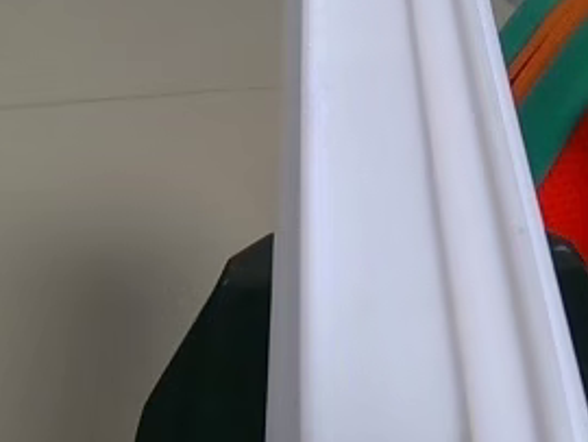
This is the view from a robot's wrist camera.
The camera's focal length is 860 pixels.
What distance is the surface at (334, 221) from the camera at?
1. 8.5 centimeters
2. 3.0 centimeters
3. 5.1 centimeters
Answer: 1
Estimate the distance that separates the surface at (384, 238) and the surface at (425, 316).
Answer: 0.9 centimeters
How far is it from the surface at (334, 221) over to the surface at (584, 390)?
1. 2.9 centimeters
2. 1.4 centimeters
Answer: 1
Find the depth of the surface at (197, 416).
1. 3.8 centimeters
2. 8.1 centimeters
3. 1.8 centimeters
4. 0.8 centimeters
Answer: 2
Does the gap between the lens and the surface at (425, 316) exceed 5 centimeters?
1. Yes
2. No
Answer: 1
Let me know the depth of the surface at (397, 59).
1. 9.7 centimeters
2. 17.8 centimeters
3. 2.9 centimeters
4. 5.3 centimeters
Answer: 1
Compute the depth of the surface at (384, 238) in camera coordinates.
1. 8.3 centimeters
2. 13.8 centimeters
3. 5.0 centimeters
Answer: 1
